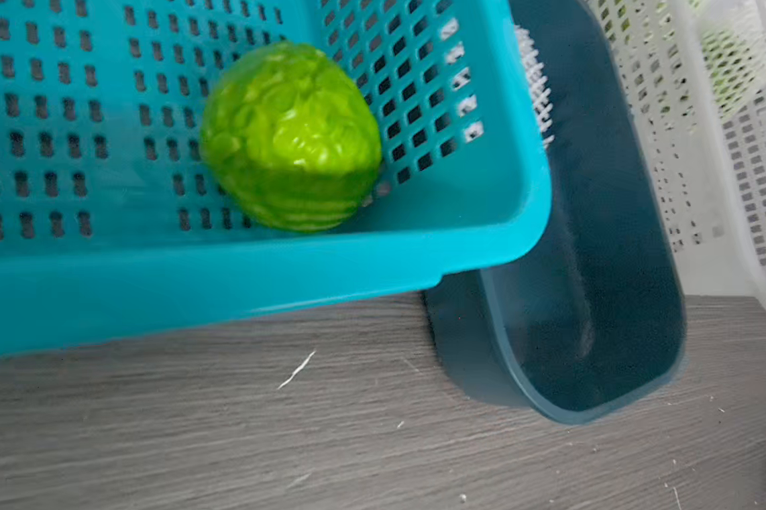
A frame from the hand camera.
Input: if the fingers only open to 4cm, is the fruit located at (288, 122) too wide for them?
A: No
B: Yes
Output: B: Yes
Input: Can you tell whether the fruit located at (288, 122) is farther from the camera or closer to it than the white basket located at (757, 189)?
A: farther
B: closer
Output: B: closer
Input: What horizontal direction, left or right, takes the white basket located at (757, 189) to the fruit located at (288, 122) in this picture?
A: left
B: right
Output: A: left
